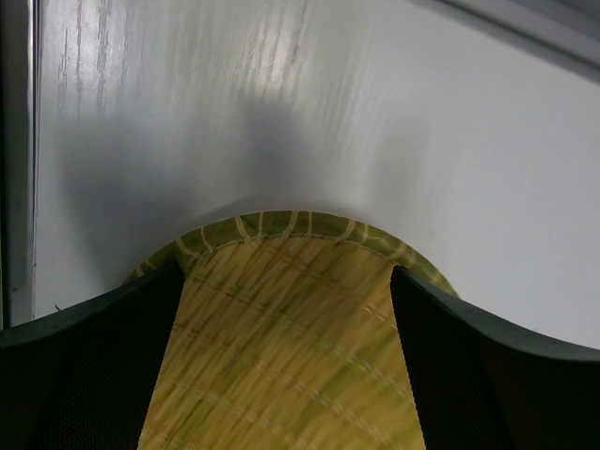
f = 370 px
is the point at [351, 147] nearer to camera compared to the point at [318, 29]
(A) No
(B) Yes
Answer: (A)
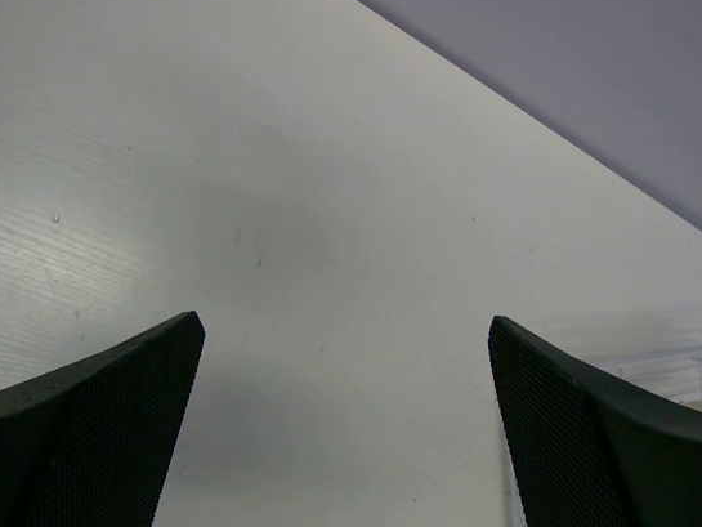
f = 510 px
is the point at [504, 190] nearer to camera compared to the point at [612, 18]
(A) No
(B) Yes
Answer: (A)
